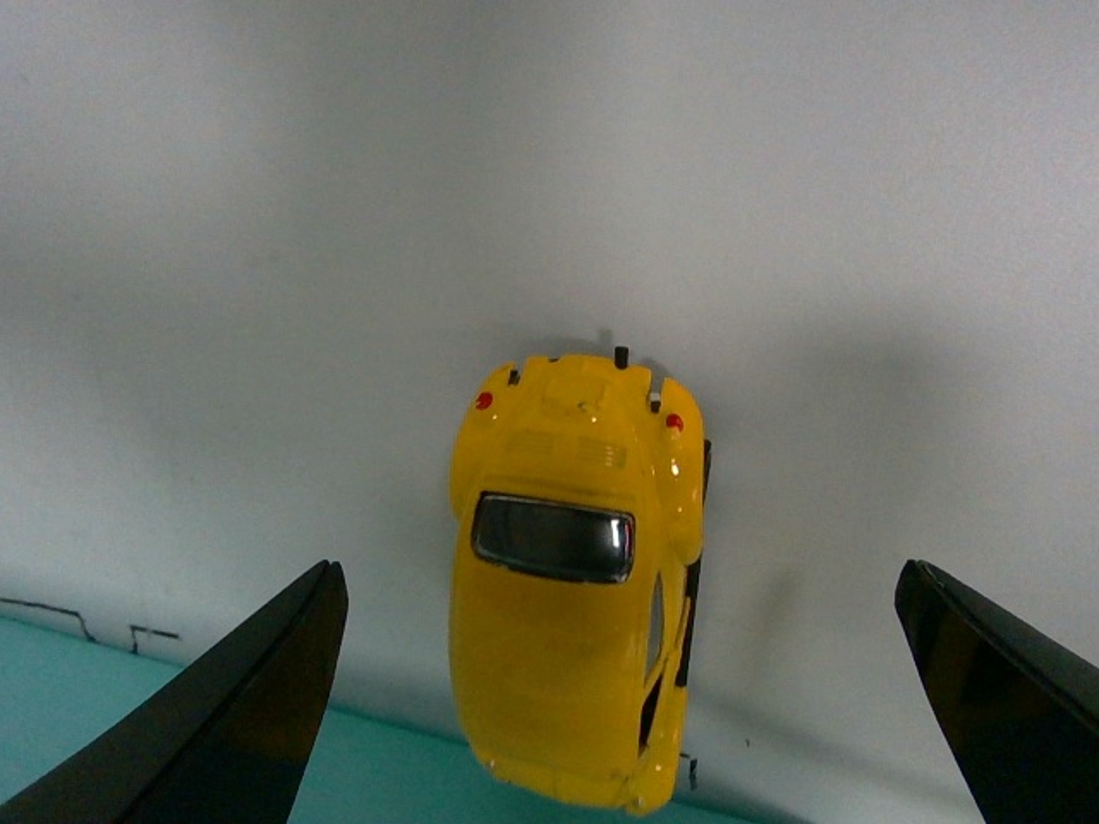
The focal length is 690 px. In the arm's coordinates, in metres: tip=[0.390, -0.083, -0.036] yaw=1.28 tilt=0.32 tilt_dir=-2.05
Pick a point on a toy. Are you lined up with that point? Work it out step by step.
Toy: pixel (574, 603)
Where the gripper would land: (608, 566)
Error right in the image ~ -0.002 m
Error up in the image ~ -0.001 m
Image right, in the arm's axes = (cos(yaw), sin(yaw)) = (cos(1.28), sin(1.28)) = (0.287, 0.958)
Image up, in the arm's axes = (-sin(yaw), cos(yaw)) = (-0.958, 0.287)
Move = error right * image right + error up * image up = -0.002 * (0.287, 0.958) + (-0.001) * (-0.958, 0.287) = (0.000, -0.002) m
New position = tip + move = (0.390, -0.083) + (0.000, -0.002) = (0.390, -0.085) m
Length of the move = sqrt(0.000**2 + (-0.002)**2) = 0.002 m
Lined up (within 0.02 m)? 0.002 < 0.02, so yes
